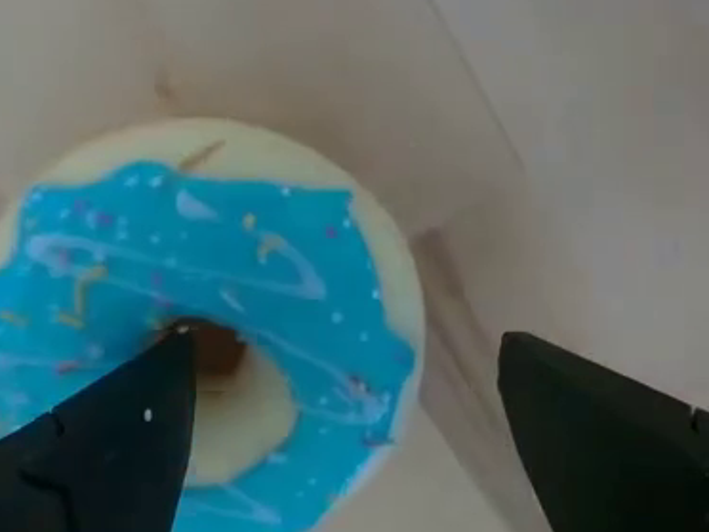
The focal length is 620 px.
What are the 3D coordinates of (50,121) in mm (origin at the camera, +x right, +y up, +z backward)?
(-58, 28, -112)

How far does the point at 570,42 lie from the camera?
4.59 inches

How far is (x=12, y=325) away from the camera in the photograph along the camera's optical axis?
95mm

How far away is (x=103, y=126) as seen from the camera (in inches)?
4.46

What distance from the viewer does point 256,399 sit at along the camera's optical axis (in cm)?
10.5

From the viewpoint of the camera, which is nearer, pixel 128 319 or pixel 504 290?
pixel 128 319

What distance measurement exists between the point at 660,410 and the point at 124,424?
64mm

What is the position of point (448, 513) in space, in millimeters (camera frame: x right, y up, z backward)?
(21, -58, -148)

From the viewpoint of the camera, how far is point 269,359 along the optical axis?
102 millimetres

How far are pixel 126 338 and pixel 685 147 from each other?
109 mm

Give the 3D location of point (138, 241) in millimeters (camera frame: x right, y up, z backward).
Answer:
(-33, 4, -93)

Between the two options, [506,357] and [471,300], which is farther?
[471,300]

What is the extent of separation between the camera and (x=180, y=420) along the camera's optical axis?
0.09 meters

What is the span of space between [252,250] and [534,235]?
61 mm

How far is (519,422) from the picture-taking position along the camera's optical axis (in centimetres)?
10.3

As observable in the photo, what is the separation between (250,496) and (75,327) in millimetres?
42

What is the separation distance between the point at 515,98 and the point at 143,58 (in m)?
0.07

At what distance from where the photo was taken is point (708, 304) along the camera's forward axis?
0.446ft

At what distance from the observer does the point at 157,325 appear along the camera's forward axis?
0.319 feet

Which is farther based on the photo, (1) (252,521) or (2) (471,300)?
(2) (471,300)
